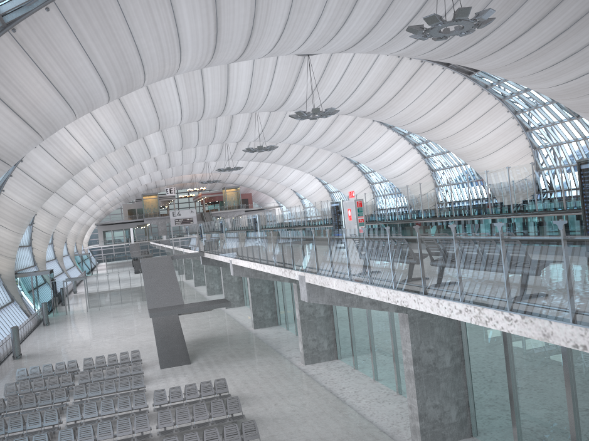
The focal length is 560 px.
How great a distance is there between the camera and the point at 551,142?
52.0 meters

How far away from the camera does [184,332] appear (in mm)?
34581

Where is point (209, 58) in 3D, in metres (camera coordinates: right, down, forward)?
(-4.82, -9.23, 31.51)

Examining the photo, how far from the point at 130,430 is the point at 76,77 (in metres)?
17.0

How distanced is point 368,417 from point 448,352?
395cm

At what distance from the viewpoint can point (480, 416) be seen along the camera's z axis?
14944 mm

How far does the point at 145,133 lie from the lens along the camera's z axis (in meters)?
48.0

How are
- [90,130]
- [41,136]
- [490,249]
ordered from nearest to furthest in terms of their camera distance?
[490,249]
[41,136]
[90,130]

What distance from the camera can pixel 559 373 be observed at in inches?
472

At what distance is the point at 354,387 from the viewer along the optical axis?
2070cm

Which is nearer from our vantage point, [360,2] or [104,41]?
[104,41]

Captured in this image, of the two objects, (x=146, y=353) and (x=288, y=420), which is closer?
(x=288, y=420)

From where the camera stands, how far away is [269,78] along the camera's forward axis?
4582cm

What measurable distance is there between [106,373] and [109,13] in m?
15.6

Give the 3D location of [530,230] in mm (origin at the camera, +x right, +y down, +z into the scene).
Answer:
(2573, 106, 6108)

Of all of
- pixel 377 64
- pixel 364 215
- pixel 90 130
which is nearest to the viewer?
pixel 364 215

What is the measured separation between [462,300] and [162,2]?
878 inches

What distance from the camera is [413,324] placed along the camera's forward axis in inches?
587

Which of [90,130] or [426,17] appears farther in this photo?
[90,130]

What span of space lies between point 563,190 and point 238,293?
3269 cm

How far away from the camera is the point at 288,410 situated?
18603 millimetres

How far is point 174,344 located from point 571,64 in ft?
100

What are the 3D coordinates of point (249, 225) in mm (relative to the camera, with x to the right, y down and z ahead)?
(-3943, 465, 48494)
